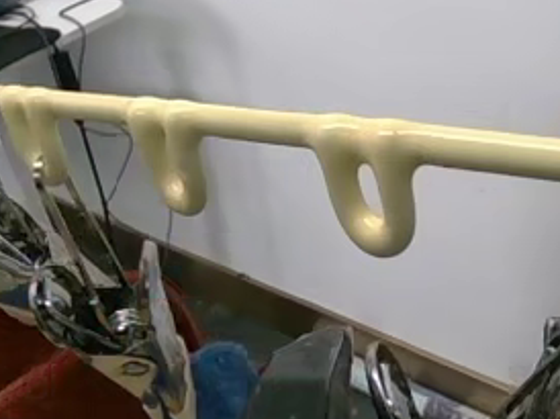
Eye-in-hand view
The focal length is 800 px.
Quick one: depth of the surface at (x=48, y=56)? Measure in millimetres. Don't use digits.
=> one thousand ninety-eight millimetres
Tell me the distance from the camera to the surface at (x=321, y=315). Measure in millimetres. Don't use digits.
=> one thousand three hundred ninety-two millimetres
what is distance between the surface at (x=48, y=56) and the surface at (x=254, y=409)
Measure in millimetres. Don't use digits.
=> one thousand eighty-three millimetres
